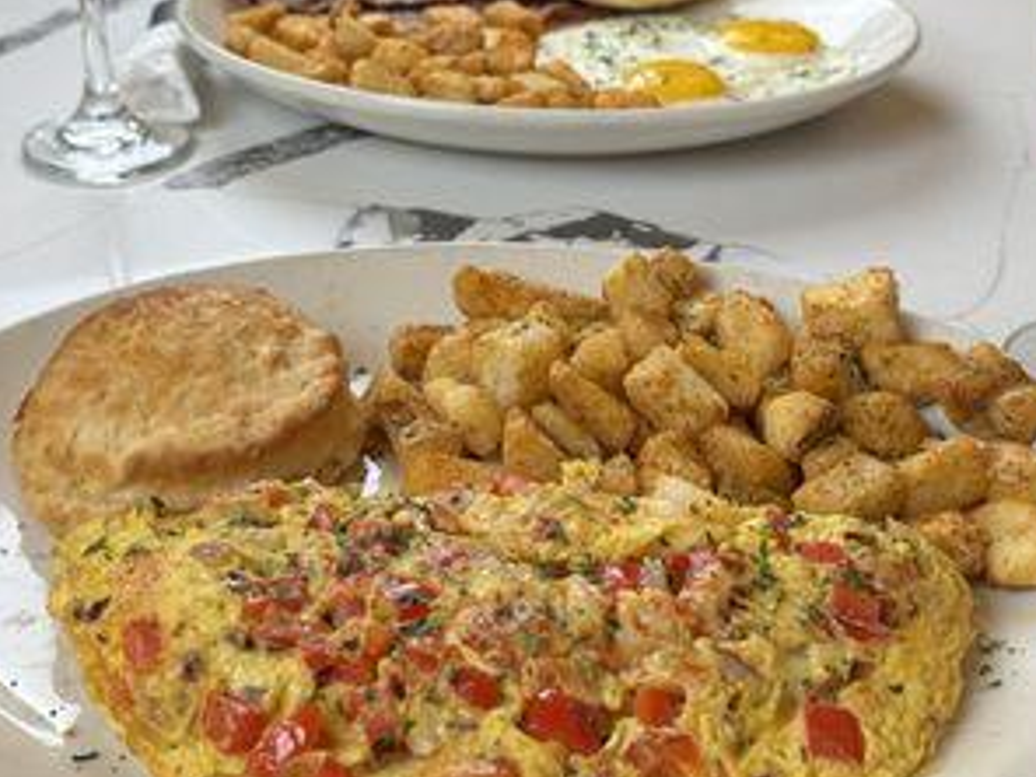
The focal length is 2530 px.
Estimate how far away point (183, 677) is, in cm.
54.8
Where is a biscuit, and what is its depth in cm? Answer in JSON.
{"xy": [183, 404], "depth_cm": 63.1}
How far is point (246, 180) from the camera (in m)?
0.828
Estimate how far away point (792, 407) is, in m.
0.645
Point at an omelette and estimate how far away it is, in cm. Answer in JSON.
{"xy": [516, 670], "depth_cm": 54.1}
